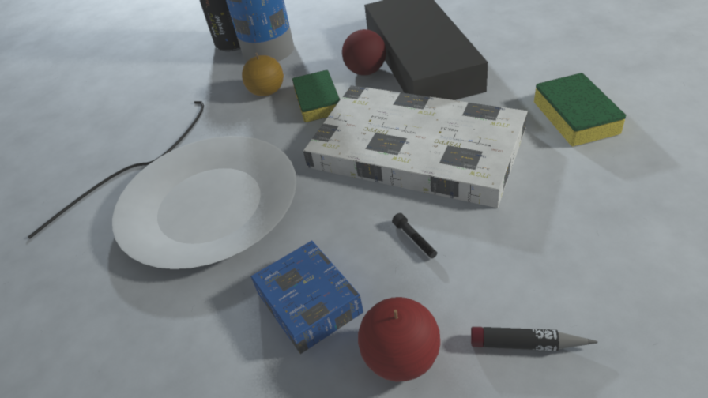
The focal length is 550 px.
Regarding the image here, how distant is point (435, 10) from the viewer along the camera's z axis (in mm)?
856

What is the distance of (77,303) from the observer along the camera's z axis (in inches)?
23.48

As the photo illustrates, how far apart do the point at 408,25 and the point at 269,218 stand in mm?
393

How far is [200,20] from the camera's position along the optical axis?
3.431 ft

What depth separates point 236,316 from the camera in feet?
1.833

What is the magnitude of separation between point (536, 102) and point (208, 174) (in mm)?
443

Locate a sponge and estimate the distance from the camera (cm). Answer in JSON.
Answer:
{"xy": [315, 95], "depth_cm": 77.7}

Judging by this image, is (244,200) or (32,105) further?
(32,105)

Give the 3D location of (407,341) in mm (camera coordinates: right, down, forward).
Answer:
(43, 116, 446)

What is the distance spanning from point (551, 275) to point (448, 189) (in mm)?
148

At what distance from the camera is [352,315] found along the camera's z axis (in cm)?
53.3

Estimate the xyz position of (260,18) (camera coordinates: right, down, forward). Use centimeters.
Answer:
(-14.4, -27.7, 84.6)

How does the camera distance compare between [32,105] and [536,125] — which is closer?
[536,125]

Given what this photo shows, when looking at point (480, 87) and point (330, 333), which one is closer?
point (330, 333)

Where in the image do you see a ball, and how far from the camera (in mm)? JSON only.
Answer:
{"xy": [363, 52], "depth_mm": 792}

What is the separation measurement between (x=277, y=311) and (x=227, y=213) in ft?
0.609

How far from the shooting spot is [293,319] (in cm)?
50.9

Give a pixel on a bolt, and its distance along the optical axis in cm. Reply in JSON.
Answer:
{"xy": [413, 234], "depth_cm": 59.0}

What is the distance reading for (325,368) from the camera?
506mm

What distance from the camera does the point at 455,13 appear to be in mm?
941
